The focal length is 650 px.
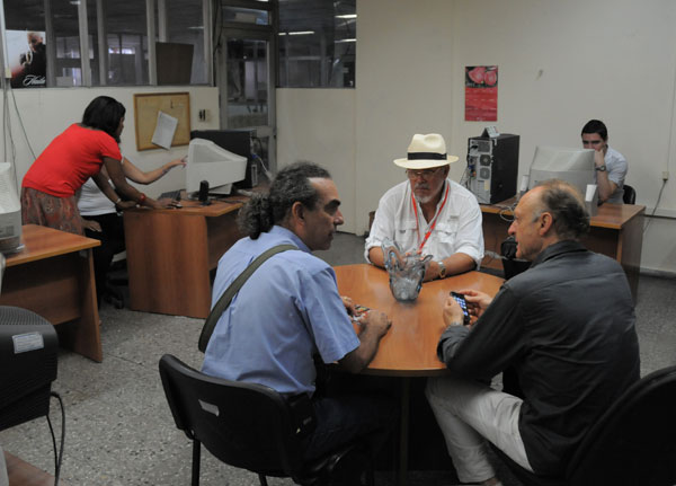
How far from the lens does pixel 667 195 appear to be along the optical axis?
4805 millimetres

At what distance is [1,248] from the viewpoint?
118 inches

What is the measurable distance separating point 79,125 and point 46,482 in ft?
9.44

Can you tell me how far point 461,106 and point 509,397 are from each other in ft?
13.2

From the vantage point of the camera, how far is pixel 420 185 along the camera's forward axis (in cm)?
294

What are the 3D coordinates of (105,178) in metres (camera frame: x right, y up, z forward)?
(-1.49, 0.41, 4.12)

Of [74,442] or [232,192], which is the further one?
[232,192]

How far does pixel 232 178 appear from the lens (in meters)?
4.41

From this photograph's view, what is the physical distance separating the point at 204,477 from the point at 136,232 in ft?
6.93

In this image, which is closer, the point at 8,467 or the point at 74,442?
the point at 8,467

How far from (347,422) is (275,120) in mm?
5132

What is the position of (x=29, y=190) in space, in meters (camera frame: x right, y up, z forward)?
(-1.82, 0.31, 3.80)

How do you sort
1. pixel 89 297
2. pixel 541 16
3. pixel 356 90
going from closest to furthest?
pixel 89 297, pixel 541 16, pixel 356 90

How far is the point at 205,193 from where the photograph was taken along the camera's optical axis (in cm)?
423

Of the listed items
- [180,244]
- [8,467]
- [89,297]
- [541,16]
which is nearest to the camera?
[8,467]

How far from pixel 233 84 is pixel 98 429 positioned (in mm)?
4043

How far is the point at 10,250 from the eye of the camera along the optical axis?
303cm

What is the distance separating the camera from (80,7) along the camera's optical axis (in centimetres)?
464

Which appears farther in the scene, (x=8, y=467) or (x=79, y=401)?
(x=79, y=401)

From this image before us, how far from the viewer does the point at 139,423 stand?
112 inches

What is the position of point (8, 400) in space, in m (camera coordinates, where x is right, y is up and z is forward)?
(-0.59, -0.28, 1.15)

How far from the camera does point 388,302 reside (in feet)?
7.73

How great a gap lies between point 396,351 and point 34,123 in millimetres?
3400
